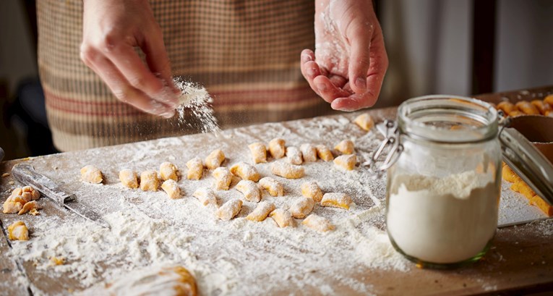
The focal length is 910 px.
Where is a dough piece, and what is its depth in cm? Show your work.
Position in the image: (287, 170)
Edge pixels: (271, 166), (304, 174)
Size in the image = sqrt((304 - 271)^2 + (174 - 166)^2) = 34 px
Physical size ≈ 3.8 cm
Distance from the camera = focal length * physical size / size in the image = 910 * 3.8 / 34 = 101.7 cm
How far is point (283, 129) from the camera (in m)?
1.13
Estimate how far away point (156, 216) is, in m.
0.94
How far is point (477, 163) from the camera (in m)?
0.80
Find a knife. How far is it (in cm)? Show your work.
Position in the image: (54, 192)
Edge pixels: (14, 166), (109, 227)
Size in the image = sqrt((109 - 14)^2 + (227 - 166)^2) = 113 px
Physical size ≈ 12.2 cm
Distance from the camera = focal length * physical size / size in the image = 910 * 12.2 / 113 = 98.2 cm
